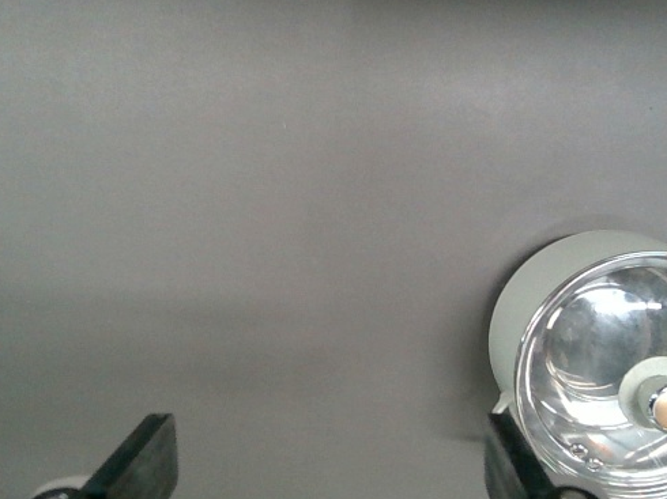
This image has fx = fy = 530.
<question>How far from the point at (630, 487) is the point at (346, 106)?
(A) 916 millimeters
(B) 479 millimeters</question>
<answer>(B)</answer>
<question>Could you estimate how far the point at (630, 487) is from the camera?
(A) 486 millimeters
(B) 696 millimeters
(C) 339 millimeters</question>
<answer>(A)</answer>
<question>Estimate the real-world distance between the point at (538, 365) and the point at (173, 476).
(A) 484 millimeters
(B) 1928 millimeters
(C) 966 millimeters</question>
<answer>(A)</answer>
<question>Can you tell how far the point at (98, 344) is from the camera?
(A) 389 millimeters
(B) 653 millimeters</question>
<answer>(B)</answer>
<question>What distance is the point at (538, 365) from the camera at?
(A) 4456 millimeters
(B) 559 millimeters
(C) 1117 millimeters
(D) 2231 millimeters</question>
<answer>(B)</answer>
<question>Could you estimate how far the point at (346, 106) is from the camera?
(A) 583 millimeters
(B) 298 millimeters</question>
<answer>(A)</answer>
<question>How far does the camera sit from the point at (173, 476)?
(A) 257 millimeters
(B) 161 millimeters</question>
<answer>(B)</answer>
